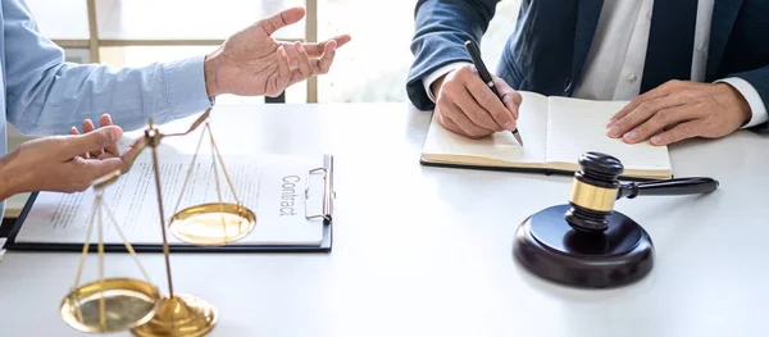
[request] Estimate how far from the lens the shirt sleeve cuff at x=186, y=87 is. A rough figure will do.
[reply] I'd say 145 centimetres.
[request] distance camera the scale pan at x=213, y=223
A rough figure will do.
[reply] 111 centimetres, roughly.
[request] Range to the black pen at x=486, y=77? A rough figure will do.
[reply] Roughly 146 centimetres.
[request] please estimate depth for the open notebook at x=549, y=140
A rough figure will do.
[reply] The depth is 145 centimetres.
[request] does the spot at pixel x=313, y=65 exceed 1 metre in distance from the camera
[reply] yes
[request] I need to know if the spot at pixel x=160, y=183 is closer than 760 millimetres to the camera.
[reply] no
